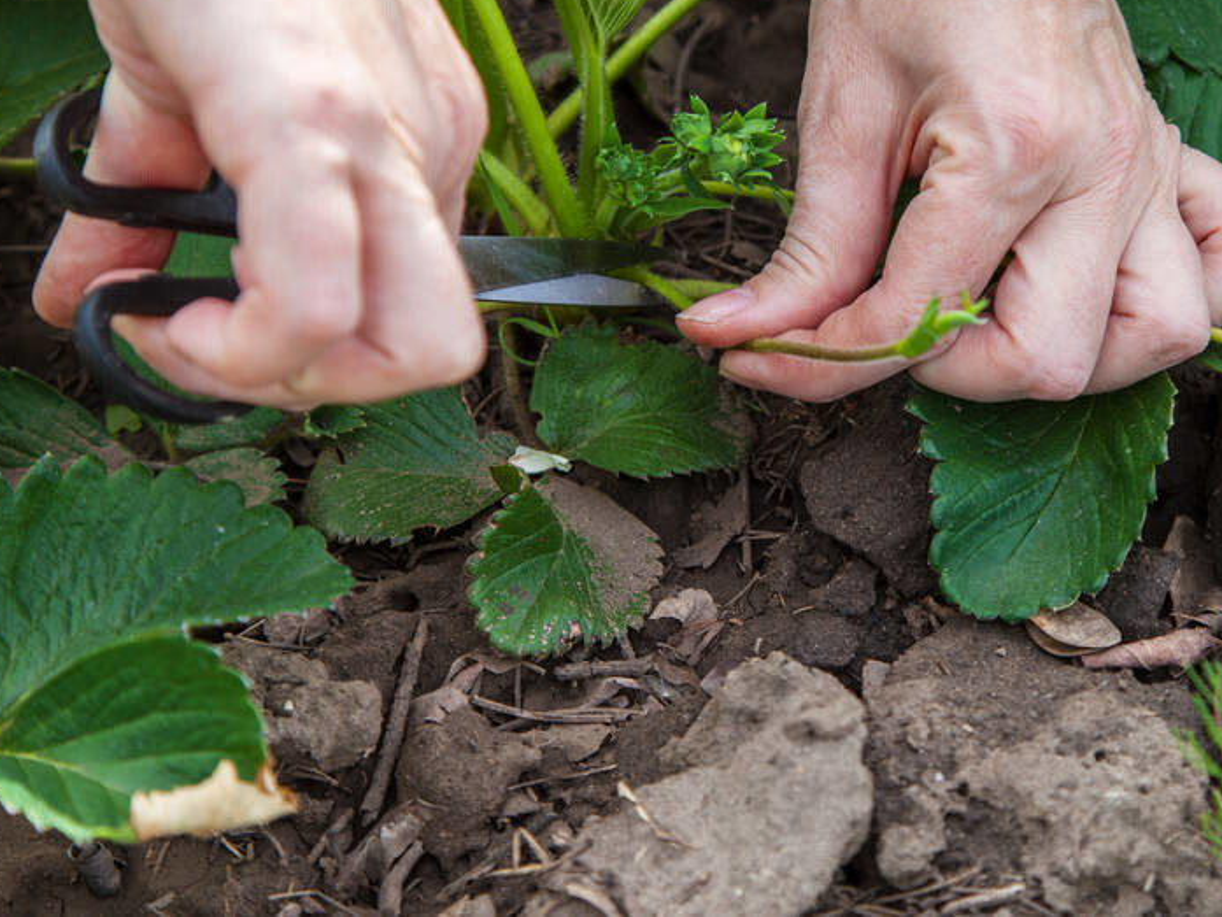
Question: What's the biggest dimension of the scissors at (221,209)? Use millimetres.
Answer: About 149 millimeters, I think.

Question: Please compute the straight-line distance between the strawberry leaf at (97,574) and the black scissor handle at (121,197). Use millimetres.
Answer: I'd say 104 millimeters.

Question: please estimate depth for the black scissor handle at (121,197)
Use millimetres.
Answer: The black scissor handle at (121,197) sits about 499 millimeters away.

